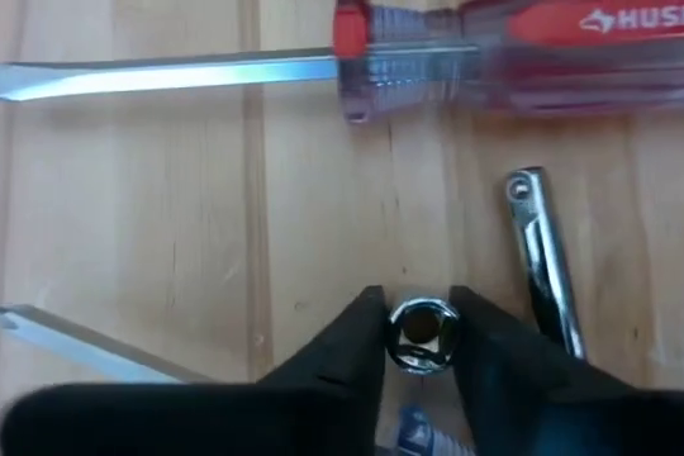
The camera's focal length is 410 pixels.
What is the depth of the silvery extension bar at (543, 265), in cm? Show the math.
Physical span ≈ 1.0 cm
Opposite edges: (526, 270), (565, 261)
Span in pixels = √((565 − 526)² + (270 − 261)²) = 40 px
Distance = focal length × physical span / span in pixels = 410 × 1.0 / 40 = 10.2 cm
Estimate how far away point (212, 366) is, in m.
0.112
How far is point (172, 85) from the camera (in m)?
0.105
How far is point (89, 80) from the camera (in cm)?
10.5
